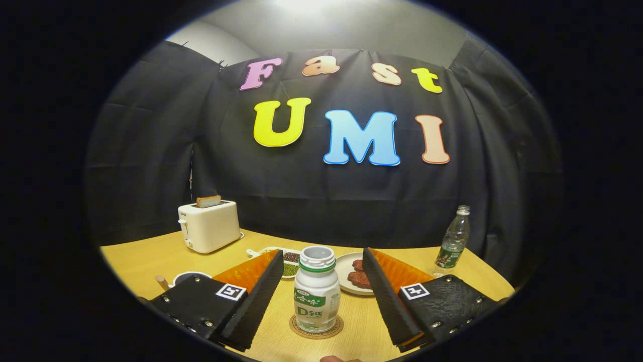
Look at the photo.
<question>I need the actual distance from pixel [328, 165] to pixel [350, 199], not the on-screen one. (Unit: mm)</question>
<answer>It's about 191 millimeters.</answer>
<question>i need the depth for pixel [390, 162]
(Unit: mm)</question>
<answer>That's 651 millimeters.</answer>
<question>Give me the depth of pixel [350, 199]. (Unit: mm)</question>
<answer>Its depth is about 680 millimeters.</answer>
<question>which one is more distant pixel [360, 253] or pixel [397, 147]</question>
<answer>Pixel [397, 147] is farther.</answer>
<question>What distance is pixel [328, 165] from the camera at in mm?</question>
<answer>Looks like 693 millimeters.</answer>
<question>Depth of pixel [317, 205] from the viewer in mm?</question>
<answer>Looks like 702 millimeters.</answer>
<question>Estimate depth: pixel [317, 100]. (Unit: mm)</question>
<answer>Maybe 700 millimeters.</answer>
